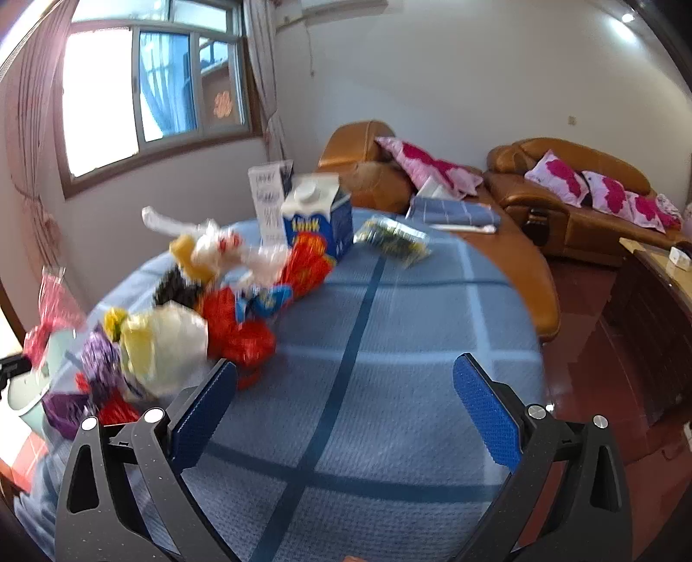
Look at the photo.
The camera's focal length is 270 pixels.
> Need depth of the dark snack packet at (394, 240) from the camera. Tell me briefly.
From the viewpoint of this photo, the dark snack packet at (394, 240) is 34.7 centimetres away.
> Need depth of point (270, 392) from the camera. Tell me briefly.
From the viewpoint of this photo, point (270, 392) is 18.3 centimetres away.
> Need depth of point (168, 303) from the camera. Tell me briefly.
From the viewpoint of this photo, point (168, 303) is 18.5 centimetres away.
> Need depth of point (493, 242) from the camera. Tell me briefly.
From the viewpoint of this photo, point (493, 242) is 84.6 centimetres away.
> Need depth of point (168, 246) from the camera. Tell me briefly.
From the viewpoint of this photo, point (168, 246) is 141.4 centimetres away.
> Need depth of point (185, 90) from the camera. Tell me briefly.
From the viewpoint of this photo, point (185, 90) is 129.2 centimetres away.
